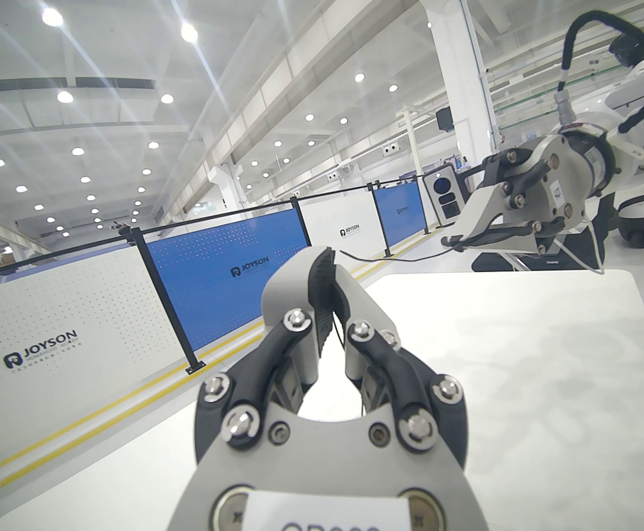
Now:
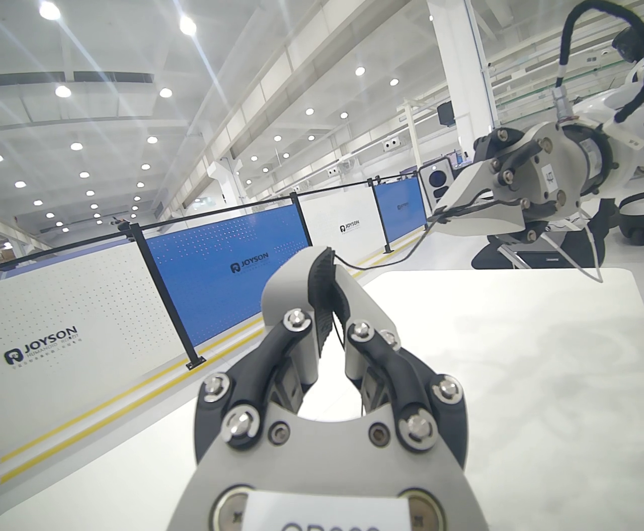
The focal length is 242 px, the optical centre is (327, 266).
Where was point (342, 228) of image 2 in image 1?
[342, 232]
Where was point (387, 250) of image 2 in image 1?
[387, 254]
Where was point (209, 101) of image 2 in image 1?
[210, 107]
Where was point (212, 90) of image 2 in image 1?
[213, 96]
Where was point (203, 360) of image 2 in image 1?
[203, 364]
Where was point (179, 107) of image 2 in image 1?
[180, 113]
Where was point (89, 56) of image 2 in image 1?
[91, 62]
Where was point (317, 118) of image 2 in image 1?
[317, 124]
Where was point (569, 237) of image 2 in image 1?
[569, 239]
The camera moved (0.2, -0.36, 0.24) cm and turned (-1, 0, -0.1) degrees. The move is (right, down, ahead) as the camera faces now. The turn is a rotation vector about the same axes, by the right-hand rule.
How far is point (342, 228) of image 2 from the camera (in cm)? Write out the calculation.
In image 1: (342, 232)
Lens distortion: small
Without the rotation = (342, 232) rotated by (1, 0, 0.1) degrees = (342, 228)
Shift in x = 342 - 342 = 0 px, too small to triangulate
Depth by eye ≈ 311.1 cm
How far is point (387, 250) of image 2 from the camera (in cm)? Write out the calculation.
In image 1: (387, 254)
Lens distortion: small
Without the rotation = (387, 254) rotated by (1, 0, 0.1) degrees = (387, 250)
Shift in x = 387 - 387 = 0 px, too small to triangulate
Depth by eye ≈ 369.6 cm
